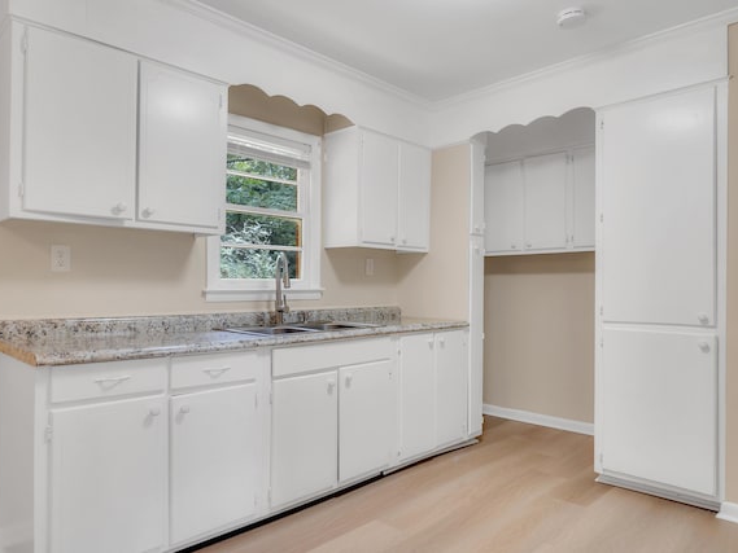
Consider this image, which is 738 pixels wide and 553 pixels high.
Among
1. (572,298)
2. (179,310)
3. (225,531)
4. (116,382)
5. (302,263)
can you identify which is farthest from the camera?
(572,298)

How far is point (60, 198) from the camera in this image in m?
2.05

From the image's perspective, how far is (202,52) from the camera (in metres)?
2.50

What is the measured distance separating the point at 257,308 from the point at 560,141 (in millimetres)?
2688

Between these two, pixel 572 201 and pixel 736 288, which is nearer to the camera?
pixel 736 288

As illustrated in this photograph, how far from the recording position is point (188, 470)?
2.09 meters

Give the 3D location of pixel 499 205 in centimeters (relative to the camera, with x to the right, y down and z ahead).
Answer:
(113, -62, 448)

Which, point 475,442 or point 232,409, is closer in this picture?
point 232,409

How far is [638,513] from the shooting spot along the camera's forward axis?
2635 millimetres

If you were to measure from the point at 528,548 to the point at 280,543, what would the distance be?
108 cm

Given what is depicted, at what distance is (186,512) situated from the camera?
208 cm

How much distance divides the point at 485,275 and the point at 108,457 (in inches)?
140

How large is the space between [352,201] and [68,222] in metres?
1.75

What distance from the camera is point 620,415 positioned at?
2.95 meters

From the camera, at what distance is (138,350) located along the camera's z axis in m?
1.93

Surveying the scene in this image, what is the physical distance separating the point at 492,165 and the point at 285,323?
8.06 feet

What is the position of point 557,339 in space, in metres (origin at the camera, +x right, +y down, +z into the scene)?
(1.54, 0.52, 4.27)

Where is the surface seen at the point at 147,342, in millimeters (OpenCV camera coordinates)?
(-946, 282, 2165)

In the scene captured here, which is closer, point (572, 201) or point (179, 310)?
point (179, 310)

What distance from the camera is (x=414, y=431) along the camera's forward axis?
3.24 meters

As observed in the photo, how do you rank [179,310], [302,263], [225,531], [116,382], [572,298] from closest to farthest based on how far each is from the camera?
[116,382] < [225,531] < [179,310] < [302,263] < [572,298]

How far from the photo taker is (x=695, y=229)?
2699 millimetres

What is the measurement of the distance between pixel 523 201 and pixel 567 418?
71.3 inches
